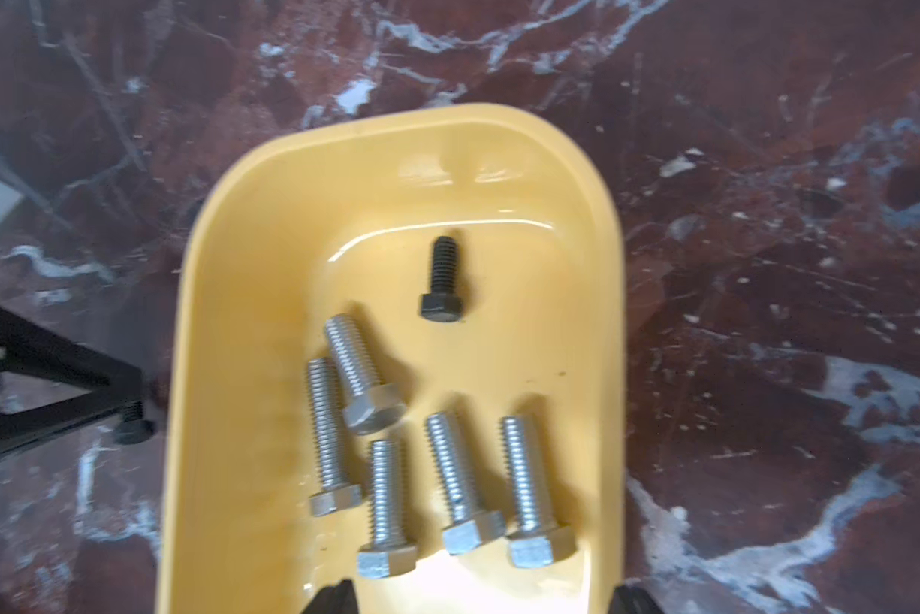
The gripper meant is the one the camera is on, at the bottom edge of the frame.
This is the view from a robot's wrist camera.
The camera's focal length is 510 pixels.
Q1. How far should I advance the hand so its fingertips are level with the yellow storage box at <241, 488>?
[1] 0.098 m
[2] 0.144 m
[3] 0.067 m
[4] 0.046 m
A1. [1] 0.098 m

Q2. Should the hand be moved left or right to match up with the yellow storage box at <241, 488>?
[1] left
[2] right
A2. [1] left

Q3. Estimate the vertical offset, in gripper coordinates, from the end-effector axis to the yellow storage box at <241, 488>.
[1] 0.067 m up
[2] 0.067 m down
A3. [2] 0.067 m down

